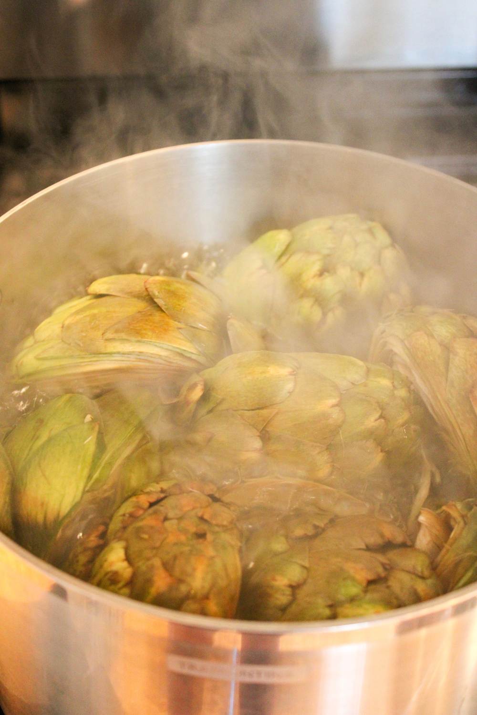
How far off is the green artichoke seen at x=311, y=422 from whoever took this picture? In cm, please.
About 45.8 cm.
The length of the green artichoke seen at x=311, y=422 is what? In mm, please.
I'd put the green artichoke seen at x=311, y=422 at 110 mm.
